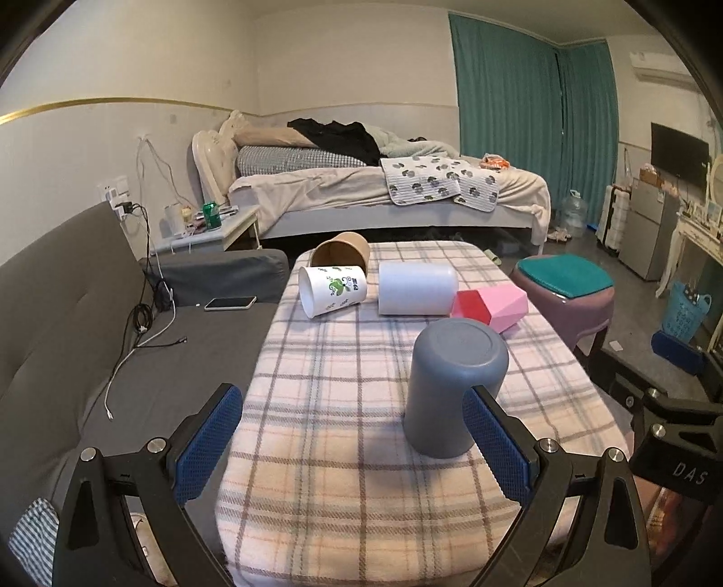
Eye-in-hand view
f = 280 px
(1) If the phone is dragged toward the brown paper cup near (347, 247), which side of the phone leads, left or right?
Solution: right
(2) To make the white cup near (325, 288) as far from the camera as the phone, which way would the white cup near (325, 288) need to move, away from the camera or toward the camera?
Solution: away from the camera
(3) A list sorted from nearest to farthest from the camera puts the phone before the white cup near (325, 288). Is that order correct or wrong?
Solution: wrong
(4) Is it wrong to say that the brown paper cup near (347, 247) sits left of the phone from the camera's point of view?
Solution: yes
